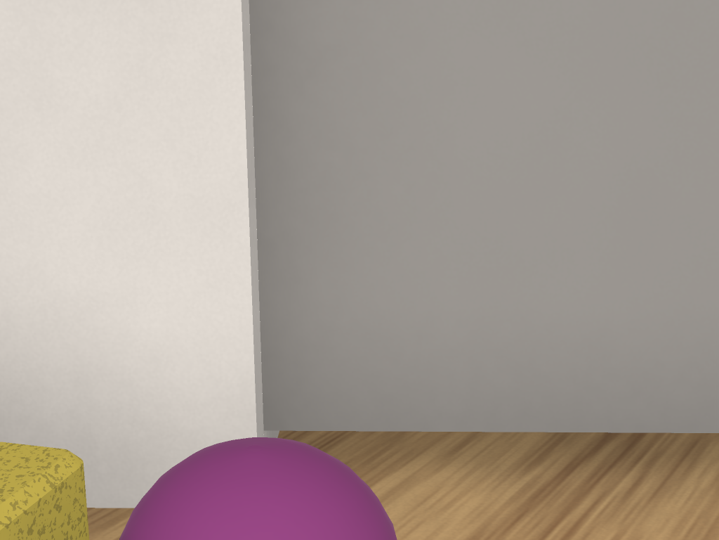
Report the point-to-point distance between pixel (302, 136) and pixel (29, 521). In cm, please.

9.2 cm

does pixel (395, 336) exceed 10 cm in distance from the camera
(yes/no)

yes

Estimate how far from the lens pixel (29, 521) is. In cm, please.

15.4 cm

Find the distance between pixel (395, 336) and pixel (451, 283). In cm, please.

1.6 cm

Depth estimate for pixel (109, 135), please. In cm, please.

19.6 cm

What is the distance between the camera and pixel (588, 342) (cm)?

21.9 cm

